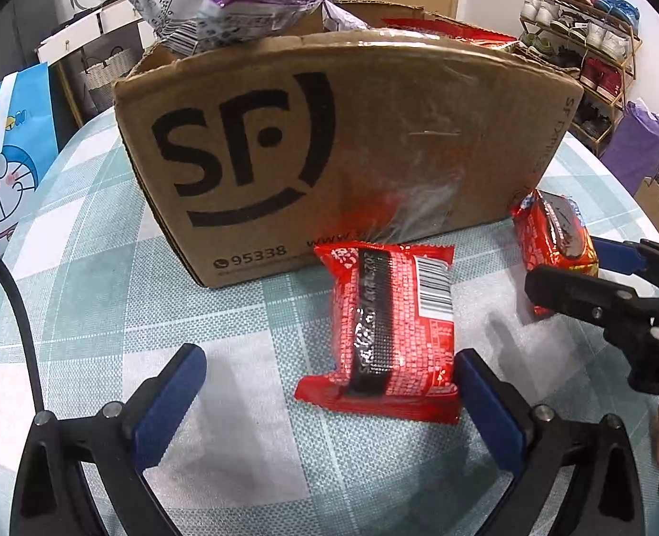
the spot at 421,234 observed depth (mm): 174
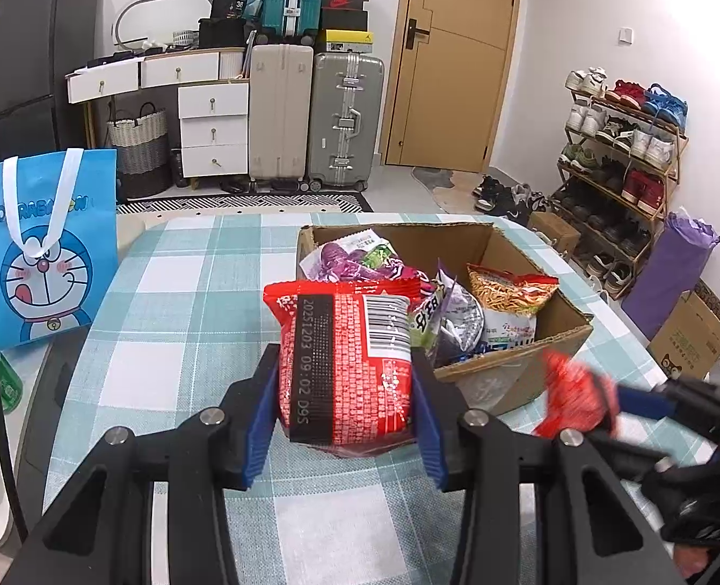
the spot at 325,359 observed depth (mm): 103
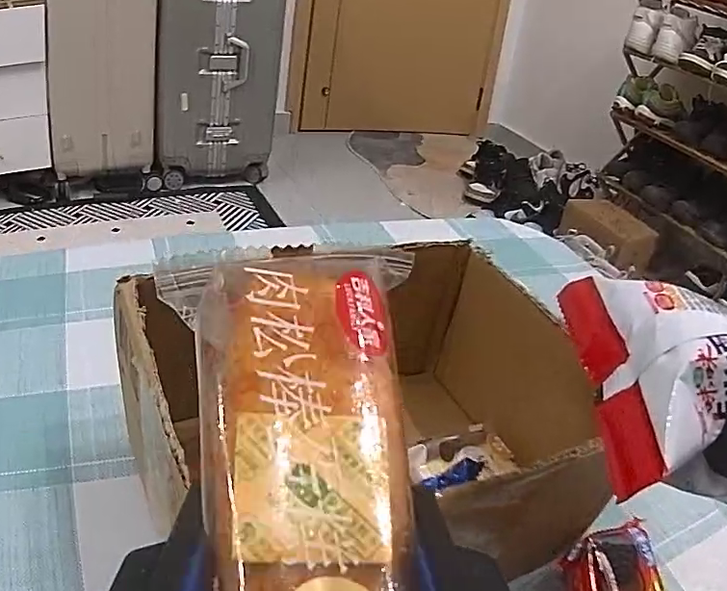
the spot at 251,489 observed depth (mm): 97
